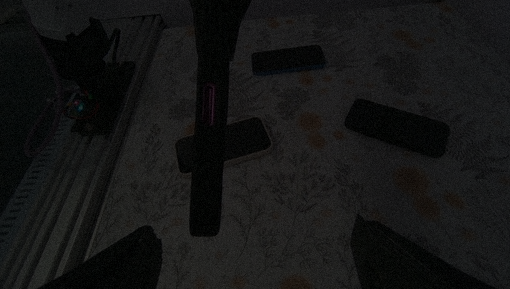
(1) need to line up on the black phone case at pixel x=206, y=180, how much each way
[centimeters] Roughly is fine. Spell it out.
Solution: Left two centimetres, then up two centimetres
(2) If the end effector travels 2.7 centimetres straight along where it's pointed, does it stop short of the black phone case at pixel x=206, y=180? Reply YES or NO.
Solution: NO
